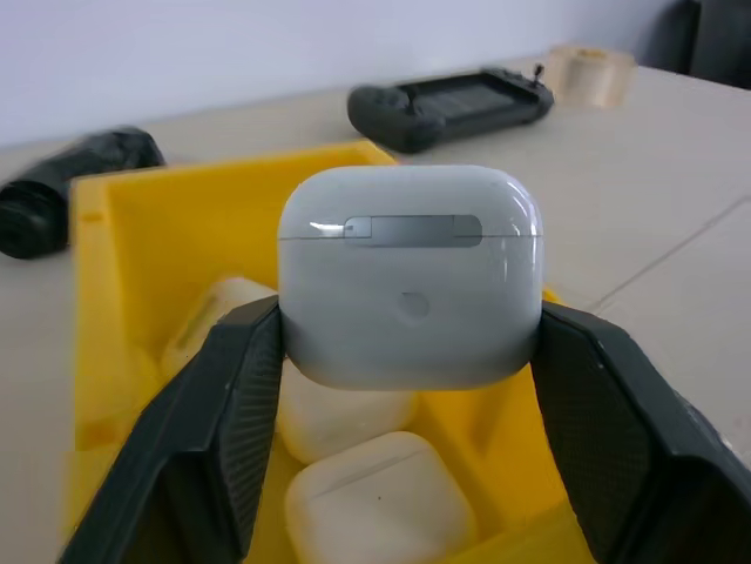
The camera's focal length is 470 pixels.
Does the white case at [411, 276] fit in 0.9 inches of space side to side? No.
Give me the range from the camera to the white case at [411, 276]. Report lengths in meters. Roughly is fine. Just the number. 0.09
